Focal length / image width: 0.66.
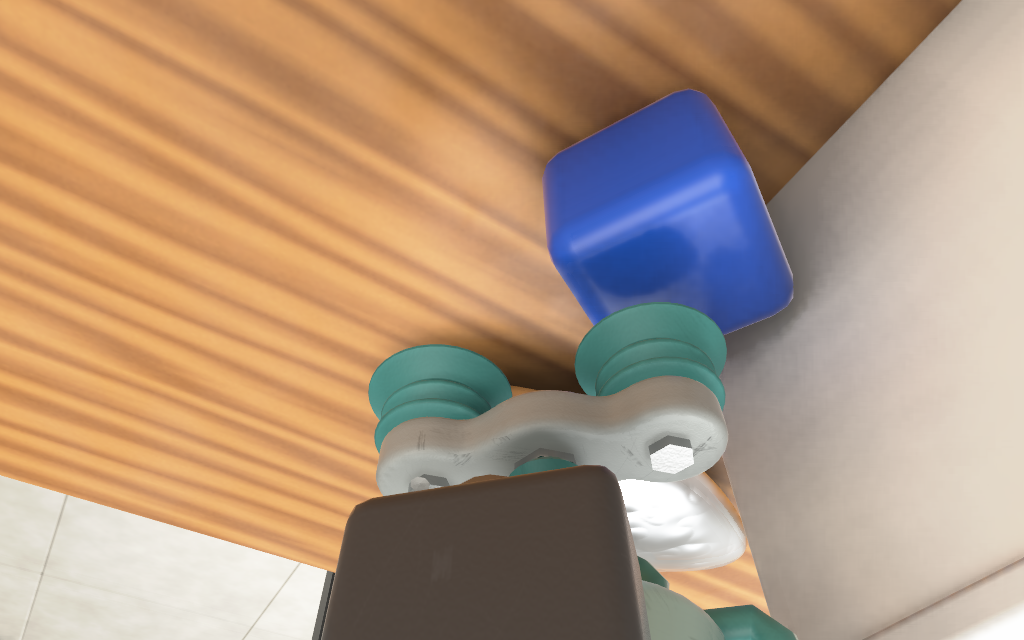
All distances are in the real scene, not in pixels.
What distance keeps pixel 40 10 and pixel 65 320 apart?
106mm

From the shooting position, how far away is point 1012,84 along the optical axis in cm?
14.5

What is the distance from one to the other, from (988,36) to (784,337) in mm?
81

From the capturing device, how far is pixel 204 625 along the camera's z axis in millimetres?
1935

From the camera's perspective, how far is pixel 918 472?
0.13m

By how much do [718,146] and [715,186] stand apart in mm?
10

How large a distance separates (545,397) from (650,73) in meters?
0.10

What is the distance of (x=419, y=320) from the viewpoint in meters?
0.23

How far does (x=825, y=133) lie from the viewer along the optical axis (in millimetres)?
192

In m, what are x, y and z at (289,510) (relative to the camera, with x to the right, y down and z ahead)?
(-0.099, 0.085, 0.304)

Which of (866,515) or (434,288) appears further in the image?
(434,288)

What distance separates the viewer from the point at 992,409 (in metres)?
0.12

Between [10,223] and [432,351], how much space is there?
15.4 centimetres

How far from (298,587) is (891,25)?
1.92 meters

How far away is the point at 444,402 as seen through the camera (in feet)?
0.46

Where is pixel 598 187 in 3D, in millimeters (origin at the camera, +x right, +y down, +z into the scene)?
(21, -32, 164)

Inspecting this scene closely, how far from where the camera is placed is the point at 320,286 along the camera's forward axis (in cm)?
22.5

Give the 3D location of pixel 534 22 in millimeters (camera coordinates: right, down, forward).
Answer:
(6, -75, 173)

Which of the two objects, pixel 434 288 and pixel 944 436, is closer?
pixel 944 436

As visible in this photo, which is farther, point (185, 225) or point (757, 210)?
point (185, 225)

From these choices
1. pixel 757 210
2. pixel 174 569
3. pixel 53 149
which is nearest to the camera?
pixel 757 210

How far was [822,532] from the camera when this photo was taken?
141 mm

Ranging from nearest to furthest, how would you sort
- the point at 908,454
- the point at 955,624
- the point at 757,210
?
the point at 955,624 → the point at 908,454 → the point at 757,210
